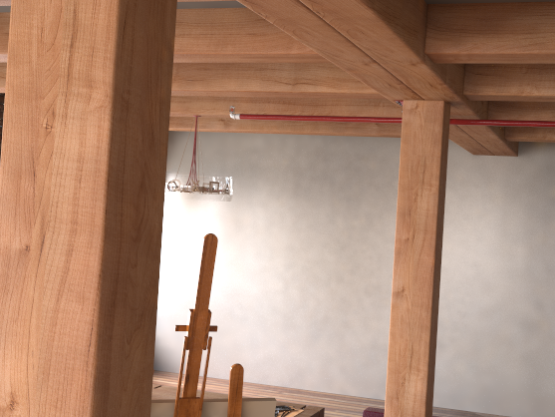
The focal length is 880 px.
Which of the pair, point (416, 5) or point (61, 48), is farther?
point (416, 5)

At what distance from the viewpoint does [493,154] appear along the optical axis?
1040 cm

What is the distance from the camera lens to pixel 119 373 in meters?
2.09

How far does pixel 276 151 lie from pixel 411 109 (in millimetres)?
5413

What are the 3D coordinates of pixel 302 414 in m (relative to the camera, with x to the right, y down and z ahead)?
(0.21, 1.73, 7.44)

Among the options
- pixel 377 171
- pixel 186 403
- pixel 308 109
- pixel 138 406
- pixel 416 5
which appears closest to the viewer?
pixel 138 406

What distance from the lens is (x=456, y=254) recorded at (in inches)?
421

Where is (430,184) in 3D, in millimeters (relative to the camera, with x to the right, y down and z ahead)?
(1072, -171, 6147)

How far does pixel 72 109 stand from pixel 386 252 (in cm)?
920

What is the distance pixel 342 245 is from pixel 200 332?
8328 millimetres

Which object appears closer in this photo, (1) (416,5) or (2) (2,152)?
(2) (2,152)

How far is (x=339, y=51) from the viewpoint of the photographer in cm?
458

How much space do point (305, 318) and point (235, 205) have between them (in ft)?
5.78

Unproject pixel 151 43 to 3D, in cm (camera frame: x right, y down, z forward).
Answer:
(-31, -40, 215)

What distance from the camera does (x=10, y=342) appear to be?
6.77 ft

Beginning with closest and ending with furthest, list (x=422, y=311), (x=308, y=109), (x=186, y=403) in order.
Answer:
(x=186, y=403), (x=422, y=311), (x=308, y=109)

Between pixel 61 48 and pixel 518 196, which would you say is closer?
pixel 61 48

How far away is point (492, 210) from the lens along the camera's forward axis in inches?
416

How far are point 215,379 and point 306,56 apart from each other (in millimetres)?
7380

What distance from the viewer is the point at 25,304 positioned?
80.8 inches

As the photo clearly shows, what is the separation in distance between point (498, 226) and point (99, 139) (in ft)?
29.8

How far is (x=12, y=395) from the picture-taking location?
2058mm

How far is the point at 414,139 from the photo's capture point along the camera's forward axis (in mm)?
6196
